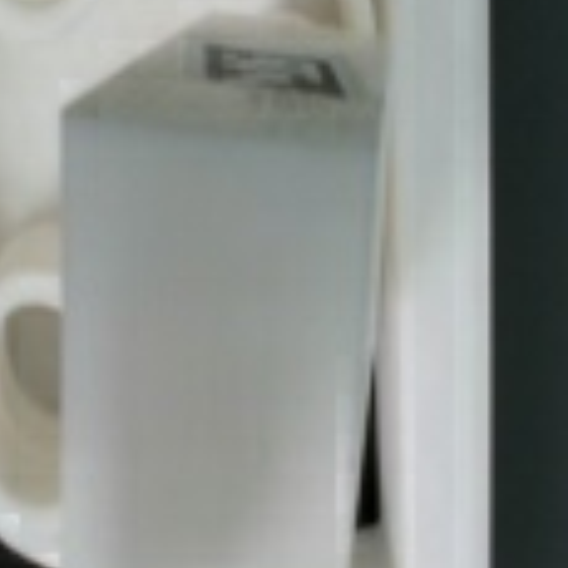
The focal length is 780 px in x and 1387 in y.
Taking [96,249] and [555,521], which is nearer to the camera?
[96,249]

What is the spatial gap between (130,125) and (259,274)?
17mm

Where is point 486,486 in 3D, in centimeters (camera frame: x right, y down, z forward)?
(4.5, 2.6, 17.1)

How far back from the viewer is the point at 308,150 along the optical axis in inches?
3.57

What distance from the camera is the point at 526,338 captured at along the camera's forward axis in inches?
7.79

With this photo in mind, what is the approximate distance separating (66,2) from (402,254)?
0.228ft

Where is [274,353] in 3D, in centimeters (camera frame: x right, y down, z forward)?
(-0.1, 0.5, 9.4)

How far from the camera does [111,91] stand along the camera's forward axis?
0.10 meters

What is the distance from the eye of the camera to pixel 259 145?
9.0 centimetres

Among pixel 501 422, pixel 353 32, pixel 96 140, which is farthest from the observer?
pixel 501 422

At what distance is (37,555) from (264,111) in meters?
0.09

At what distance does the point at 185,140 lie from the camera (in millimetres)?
89

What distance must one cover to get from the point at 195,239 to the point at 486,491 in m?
0.10

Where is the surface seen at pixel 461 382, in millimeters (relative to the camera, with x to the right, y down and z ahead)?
(38, 12, 166)

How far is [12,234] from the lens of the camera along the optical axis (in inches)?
6.83

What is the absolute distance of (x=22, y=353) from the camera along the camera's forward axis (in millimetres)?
181

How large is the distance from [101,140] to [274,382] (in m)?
0.03

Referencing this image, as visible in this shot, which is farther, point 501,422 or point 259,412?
point 501,422

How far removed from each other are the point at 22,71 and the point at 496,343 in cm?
11.8

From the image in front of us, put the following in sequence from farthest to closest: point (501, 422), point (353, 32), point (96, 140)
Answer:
point (501, 422), point (353, 32), point (96, 140)

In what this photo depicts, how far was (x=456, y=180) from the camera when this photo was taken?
6.17 inches

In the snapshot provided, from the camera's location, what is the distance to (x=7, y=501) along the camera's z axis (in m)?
0.16

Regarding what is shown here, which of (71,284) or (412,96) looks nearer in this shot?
(71,284)
